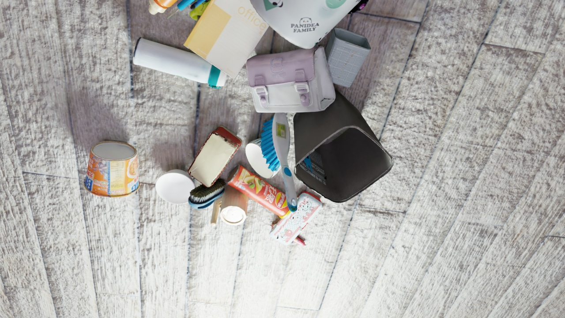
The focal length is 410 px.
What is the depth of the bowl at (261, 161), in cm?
114.8
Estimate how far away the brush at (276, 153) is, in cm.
101.5
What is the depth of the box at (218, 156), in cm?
114.6
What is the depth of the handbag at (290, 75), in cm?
98.1
